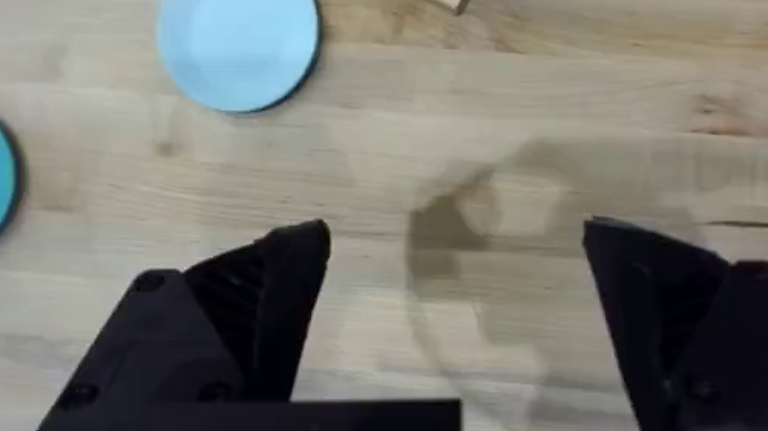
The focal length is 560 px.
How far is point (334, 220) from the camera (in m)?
0.392
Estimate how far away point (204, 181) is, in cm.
39.9
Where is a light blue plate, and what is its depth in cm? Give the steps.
Location: (239, 19)
Endpoints: (158, 29), (319, 29)
Size in the image = 319 - 158 = 161 px
Physical size ≈ 11.6 cm
Distance = focal length · physical size / size in the image = 560 · 11.6 / 161 = 40.3 cm
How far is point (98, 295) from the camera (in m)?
0.405
